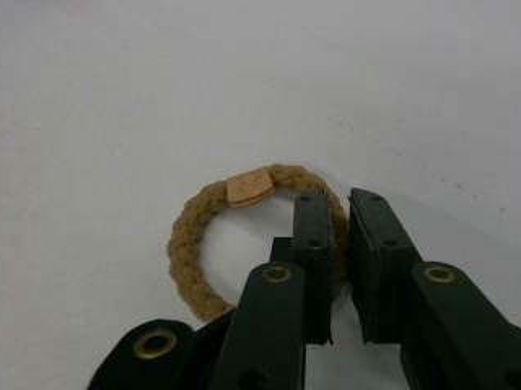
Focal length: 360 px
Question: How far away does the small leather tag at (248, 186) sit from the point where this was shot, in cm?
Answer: 11.1 cm.

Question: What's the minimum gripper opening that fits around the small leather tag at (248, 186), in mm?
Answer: 10 mm.

